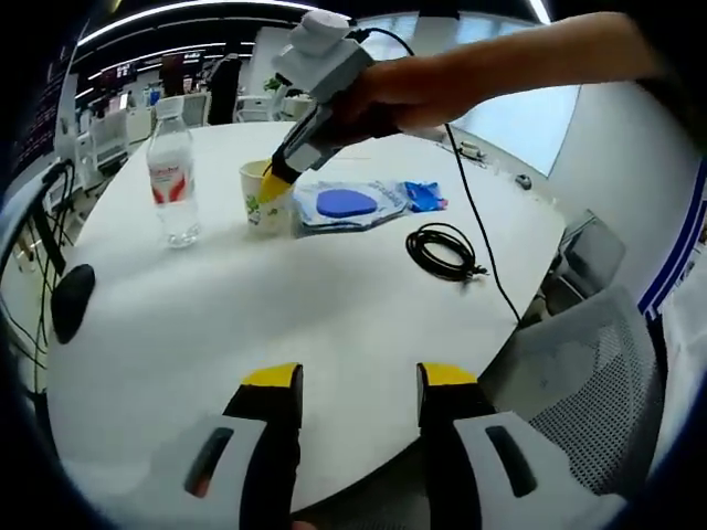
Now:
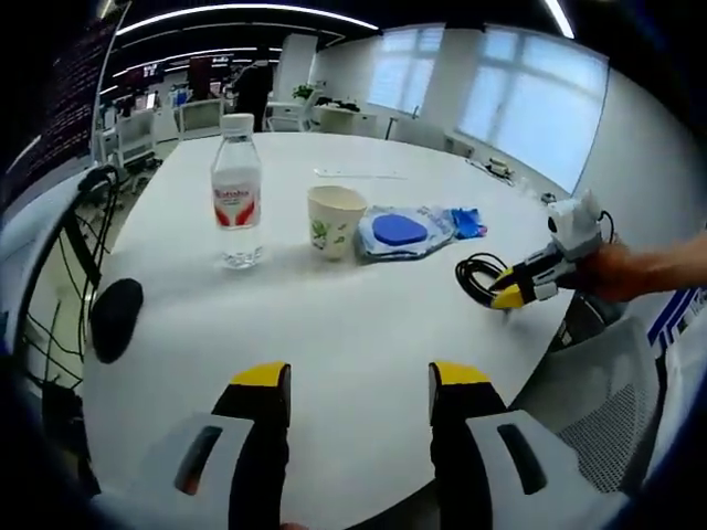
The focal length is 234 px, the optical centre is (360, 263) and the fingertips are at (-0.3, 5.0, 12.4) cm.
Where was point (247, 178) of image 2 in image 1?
[178, 156]
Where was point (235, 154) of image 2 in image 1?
[168, 133]
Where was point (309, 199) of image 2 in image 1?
[241, 174]
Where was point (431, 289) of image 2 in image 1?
[379, 261]
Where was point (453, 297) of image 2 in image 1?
[404, 269]
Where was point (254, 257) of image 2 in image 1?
[193, 235]
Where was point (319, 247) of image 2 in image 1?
[255, 222]
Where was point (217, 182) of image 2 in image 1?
[151, 162]
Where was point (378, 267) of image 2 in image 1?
[318, 239]
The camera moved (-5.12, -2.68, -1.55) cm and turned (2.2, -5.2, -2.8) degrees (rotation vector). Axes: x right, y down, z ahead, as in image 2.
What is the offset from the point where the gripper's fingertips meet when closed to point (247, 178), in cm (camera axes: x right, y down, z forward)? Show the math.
Same point in image 1: (178, 156)
Lens distortion: too large to triangulate
Depth ≈ 19.2 cm
Right of the camera ≈ -10.6 cm
Down from the camera ≈ -8.0 cm
From the fingertips = (right, down, depth) − fingertips = (-10.6, -8.0, 19.2) − (-0.3, 5.0, 12.4) = (-10.3, -13.0, 6.8) cm
If I closed now, would that point be between the fingertips? no
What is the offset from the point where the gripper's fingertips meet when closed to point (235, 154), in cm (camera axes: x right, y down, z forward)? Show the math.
Same point in image 1: (168, 133)
Lens distortion: too large to triangulate
Depth ≈ 17.6 cm
Right of the camera ≈ -11.5 cm
Down from the camera ≈ -10.1 cm
From the fingertips = (right, down, depth) − fingertips = (-11.5, -10.1, 17.6) − (-0.3, 5.0, 12.4) = (-11.2, -15.1, 5.2) cm
If I closed now, would that point be between the fingertips? no
